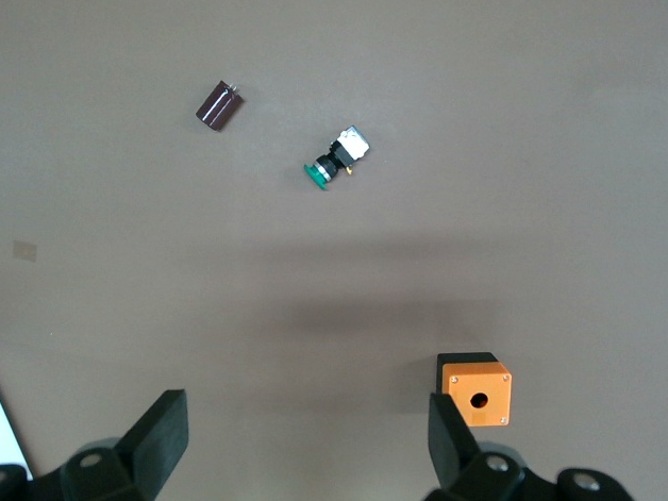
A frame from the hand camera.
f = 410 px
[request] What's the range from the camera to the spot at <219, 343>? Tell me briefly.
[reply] Roughly 559 millimetres from the viewpoint.
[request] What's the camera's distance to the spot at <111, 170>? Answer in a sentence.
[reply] The depth is 516 millimetres.
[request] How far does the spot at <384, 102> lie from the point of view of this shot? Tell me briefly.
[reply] 497 millimetres, roughly.
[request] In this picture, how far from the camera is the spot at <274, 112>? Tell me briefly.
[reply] Approximately 500 millimetres.
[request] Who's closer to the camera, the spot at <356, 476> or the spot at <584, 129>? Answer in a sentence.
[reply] It's the spot at <584, 129>.
